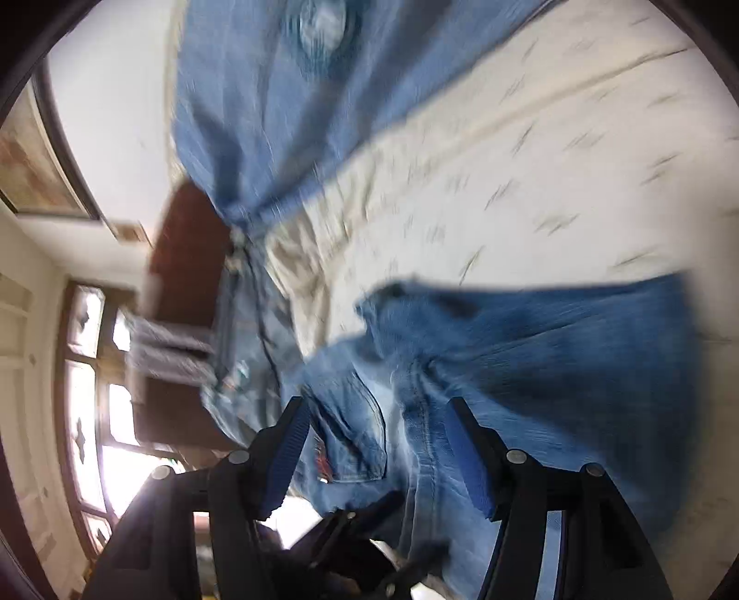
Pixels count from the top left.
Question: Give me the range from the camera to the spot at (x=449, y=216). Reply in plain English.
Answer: The spot at (x=449, y=216) is at a depth of 20 cm.

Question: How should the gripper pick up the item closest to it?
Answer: Pinch a raised fold of the cloth firmly and lift it slowly, so that it doesn't slip or drag other things along.

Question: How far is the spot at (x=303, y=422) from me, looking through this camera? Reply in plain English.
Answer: From the lens, the spot at (x=303, y=422) is about 11 cm away.

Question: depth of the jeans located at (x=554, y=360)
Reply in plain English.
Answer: The depth of the jeans located at (x=554, y=360) is 11 cm.

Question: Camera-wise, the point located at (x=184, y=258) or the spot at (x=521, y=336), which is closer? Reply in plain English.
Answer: Comparing the point located at (x=184, y=258) with the spot at (x=521, y=336), the nearer to the camera is the spot at (x=521, y=336).

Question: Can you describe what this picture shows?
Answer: A black gripper with two blue-padded fingers reaches towards blue denim clothing spread on a pale patterned cover, in a tilted view of a room with a framed picture on the wall and bright panes of glass in the background.

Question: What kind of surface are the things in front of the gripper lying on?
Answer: They are lying on a pale, cream-coloured fabric cover with a pattern of small dark marks.

